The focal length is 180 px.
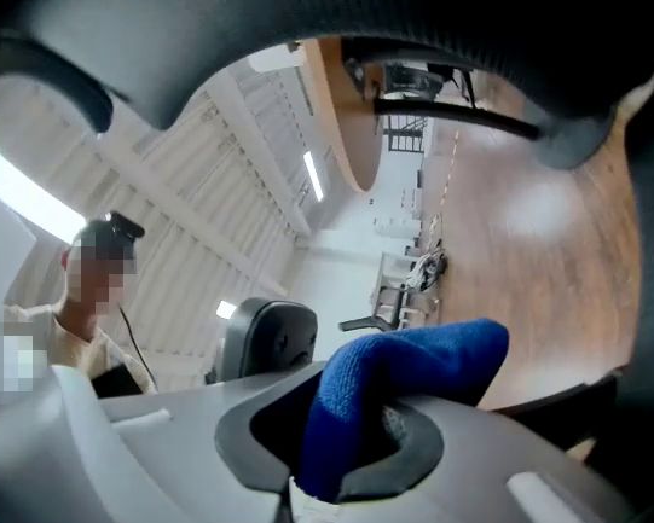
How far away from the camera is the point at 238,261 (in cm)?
268.9

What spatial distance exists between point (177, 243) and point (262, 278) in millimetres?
1595

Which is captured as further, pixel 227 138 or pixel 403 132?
pixel 403 132

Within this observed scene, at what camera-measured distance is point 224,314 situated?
6.645 ft

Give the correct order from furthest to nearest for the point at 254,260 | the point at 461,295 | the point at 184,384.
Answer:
1. the point at 254,260
2. the point at 184,384
3. the point at 461,295

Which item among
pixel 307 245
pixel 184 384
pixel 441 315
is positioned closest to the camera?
pixel 441 315

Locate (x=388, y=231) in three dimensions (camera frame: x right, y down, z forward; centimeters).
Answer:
(139.7, -70.1, 401.3)

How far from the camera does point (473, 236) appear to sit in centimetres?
111.0

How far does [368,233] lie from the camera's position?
4.16 meters

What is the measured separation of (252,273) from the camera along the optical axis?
3.03m

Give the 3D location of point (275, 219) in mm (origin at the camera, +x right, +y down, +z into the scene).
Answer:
(-1063, -873, 3654)

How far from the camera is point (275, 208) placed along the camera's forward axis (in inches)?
141.29

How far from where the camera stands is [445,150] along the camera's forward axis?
6.833ft

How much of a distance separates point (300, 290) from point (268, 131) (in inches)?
129.67

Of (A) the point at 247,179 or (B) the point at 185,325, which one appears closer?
(B) the point at 185,325

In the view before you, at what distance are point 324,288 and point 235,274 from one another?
1865mm

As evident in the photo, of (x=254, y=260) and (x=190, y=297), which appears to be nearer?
(x=190, y=297)

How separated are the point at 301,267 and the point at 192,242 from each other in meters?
2.52

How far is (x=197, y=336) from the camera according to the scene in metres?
2.23

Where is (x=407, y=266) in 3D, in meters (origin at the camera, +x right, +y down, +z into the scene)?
(1.787, 0.092, 3.816)

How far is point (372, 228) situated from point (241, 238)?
9.416 ft

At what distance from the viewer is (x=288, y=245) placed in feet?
14.16

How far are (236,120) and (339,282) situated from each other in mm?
3417
